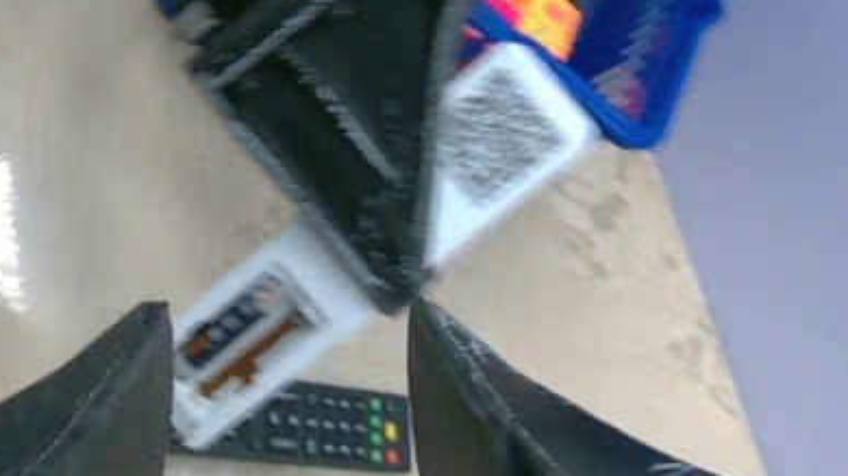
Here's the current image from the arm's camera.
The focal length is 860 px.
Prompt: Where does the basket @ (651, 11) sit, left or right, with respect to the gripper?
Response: right

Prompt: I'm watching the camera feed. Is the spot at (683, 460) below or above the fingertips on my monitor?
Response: below

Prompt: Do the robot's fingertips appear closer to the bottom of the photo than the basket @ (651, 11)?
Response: yes

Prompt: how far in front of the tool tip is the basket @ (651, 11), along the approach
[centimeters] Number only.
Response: 33.4

